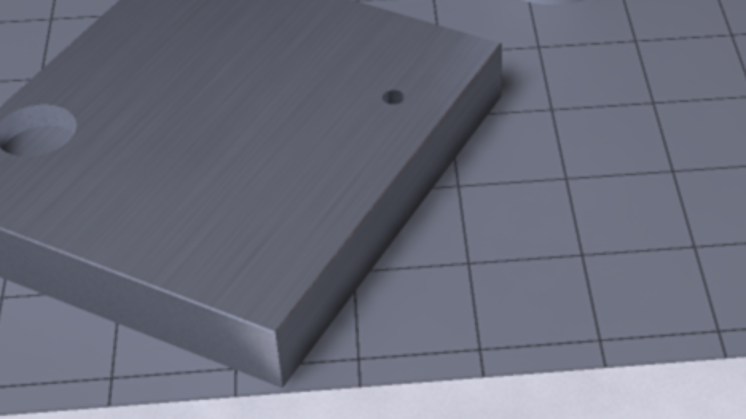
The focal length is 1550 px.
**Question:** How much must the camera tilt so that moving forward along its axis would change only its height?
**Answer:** 47 deg

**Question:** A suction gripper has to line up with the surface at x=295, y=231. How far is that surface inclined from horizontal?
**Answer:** 0 deg

